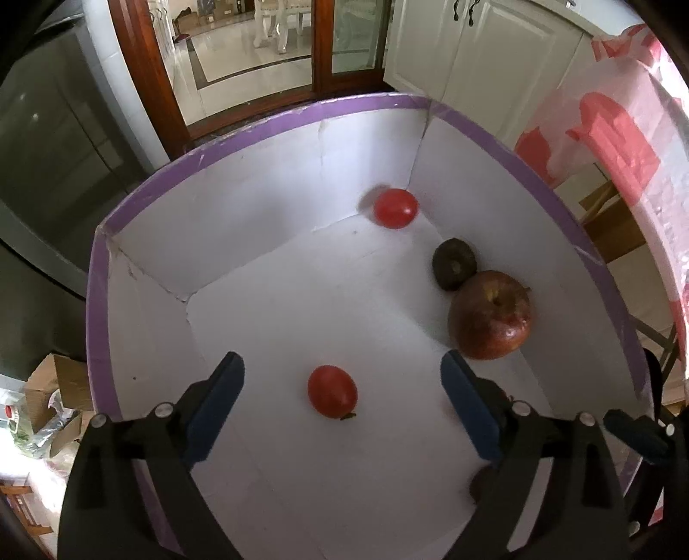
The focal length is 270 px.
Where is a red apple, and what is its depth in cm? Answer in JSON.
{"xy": [490, 315], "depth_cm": 15.3}
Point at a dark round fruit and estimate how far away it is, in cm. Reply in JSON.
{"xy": [454, 264], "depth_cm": 20.1}
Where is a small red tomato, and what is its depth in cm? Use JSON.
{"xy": [332, 391], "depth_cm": 16.0}
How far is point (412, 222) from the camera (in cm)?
23.7
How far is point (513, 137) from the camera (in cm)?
63.9
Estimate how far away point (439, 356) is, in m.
0.191
